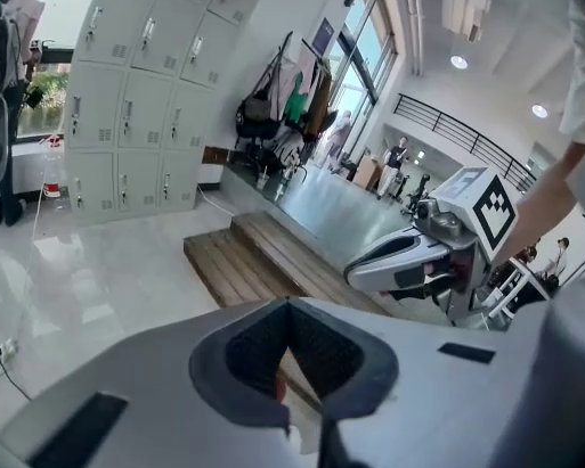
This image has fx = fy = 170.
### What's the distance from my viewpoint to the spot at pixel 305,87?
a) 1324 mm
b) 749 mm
a

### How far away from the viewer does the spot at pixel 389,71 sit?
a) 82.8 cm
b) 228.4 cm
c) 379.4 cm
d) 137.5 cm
c

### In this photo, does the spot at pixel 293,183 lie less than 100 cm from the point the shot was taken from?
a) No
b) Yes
a

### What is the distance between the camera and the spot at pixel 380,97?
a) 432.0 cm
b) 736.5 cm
a

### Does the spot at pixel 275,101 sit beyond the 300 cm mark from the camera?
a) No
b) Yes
a

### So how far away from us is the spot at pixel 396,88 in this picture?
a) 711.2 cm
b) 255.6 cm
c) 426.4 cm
c

